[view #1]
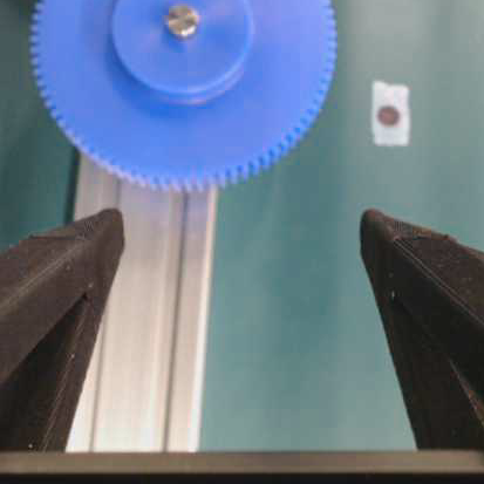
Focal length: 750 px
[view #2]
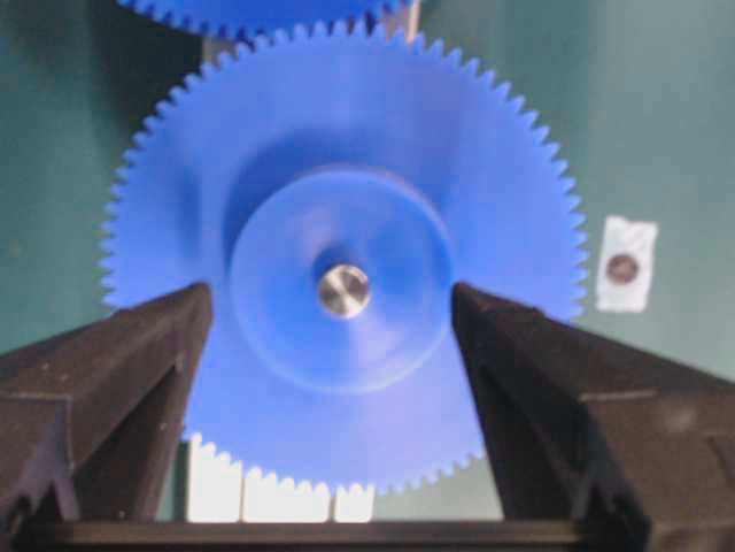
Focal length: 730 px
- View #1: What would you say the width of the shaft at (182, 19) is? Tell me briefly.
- About 1.2 centimeters.
